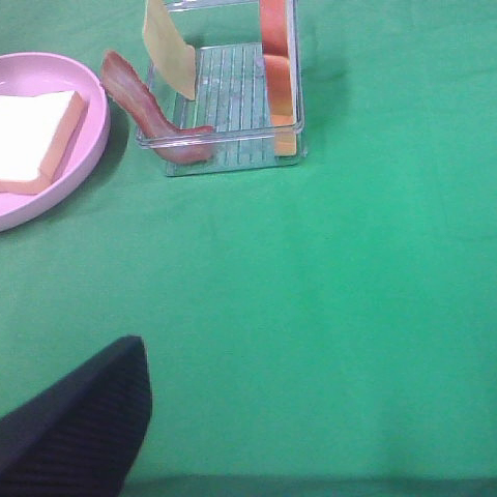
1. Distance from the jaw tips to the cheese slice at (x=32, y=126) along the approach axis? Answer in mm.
351 mm in the pointing direction.
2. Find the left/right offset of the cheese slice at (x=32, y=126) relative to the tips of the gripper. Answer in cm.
24.2 cm left.
